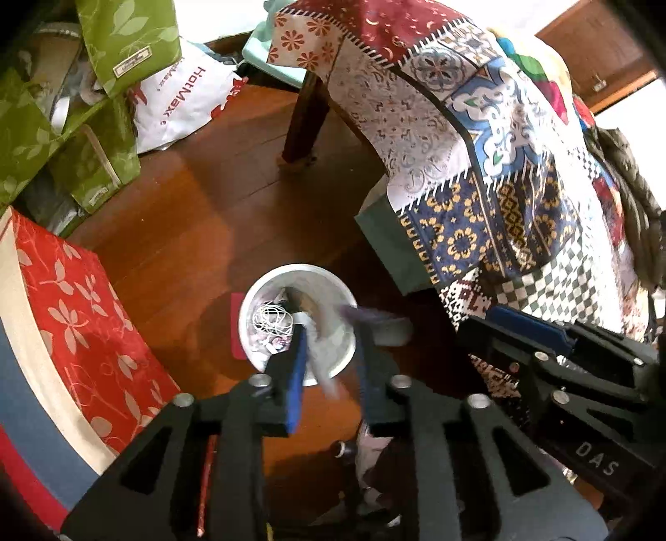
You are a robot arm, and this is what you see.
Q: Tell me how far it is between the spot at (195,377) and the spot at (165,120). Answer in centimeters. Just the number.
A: 60.6
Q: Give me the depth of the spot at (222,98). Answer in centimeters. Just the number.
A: 53.3
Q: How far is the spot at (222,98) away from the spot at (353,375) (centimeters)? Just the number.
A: 79.6
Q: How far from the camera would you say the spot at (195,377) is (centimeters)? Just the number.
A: 45.9
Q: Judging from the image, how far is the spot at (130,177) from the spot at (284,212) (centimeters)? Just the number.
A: 42.0
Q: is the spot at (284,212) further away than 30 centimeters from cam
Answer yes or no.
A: Yes.
